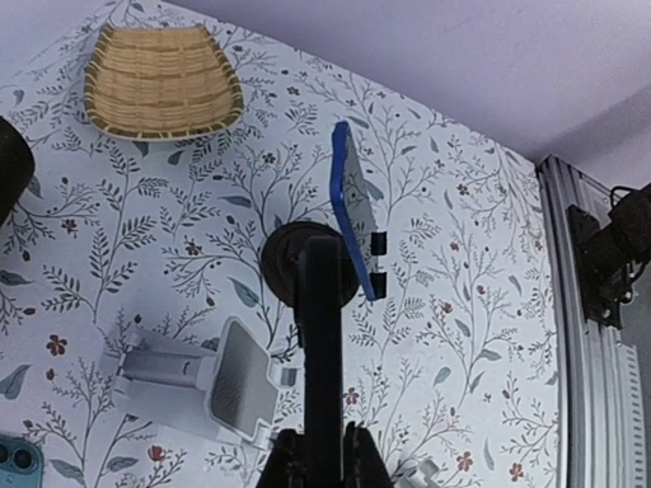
**Question:** Depth to the surface at (x=439, y=333), please. (Unit: meters) Format: JSON
**Answer:** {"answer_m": 0.404}

**Question:** Which one's further back, the surface at (x=338, y=163) or the surface at (x=359, y=97)? Format: JSON
**Answer:** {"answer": "surface at (x=359, y=97)"}

**Question:** What's the distance to the surface at (x=453, y=407) from the camera position, in meters? Format: JSON
**Answer:** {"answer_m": 0.366}

**Question:** what depth is the surface at (x=277, y=137) at
(Unit: meters) Format: JSON
**Answer:** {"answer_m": 0.469}

**Question:** What distance is there between the surface at (x=158, y=81) and the surface at (x=9, y=273), in meters? Format: JSON
**Answer:** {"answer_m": 0.269}

**Question:** closer one? the surface at (x=158, y=81) / the surface at (x=9, y=273)
Format: JSON
**Answer:** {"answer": "surface at (x=9, y=273)"}

